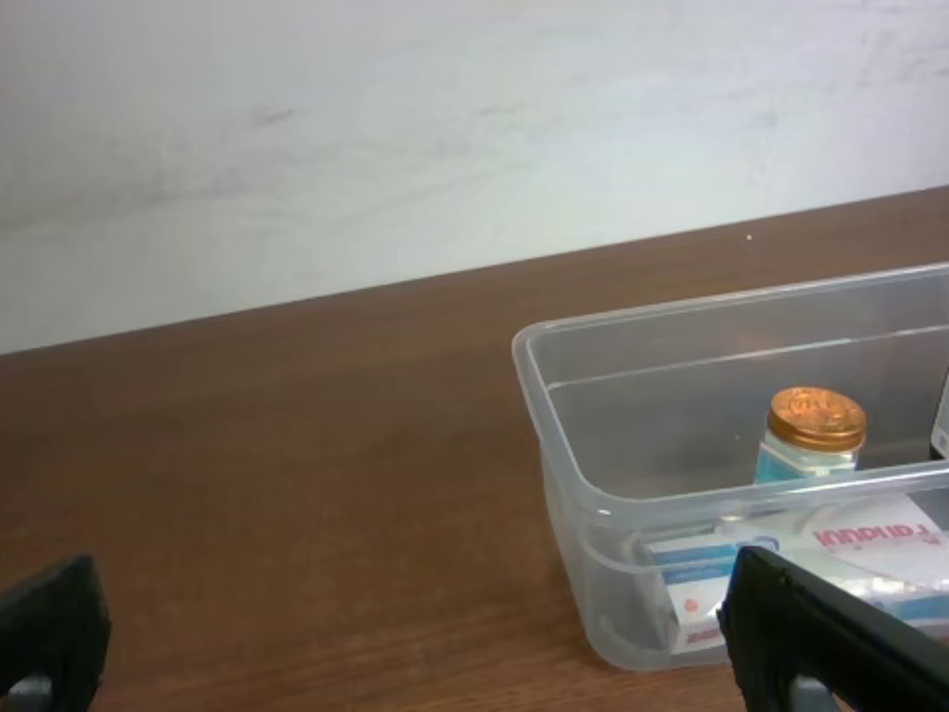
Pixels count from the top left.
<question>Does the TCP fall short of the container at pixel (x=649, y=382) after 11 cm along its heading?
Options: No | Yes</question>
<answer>Yes</answer>
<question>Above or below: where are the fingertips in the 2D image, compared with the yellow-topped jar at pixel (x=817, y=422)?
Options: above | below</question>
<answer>below</answer>
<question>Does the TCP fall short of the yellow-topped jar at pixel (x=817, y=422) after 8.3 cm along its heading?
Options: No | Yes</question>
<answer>Yes</answer>
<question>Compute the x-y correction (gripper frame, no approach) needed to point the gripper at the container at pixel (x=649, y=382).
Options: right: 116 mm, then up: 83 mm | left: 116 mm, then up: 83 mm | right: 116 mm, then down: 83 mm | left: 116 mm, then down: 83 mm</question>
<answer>right: 116 mm, then down: 83 mm</answer>
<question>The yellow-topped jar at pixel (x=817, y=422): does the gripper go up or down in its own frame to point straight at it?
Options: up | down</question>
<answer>down</answer>
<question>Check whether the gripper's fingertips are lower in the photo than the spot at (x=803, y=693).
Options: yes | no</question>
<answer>no</answer>
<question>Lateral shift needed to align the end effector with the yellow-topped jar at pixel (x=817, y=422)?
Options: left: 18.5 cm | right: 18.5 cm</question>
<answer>right: 18.5 cm</answer>
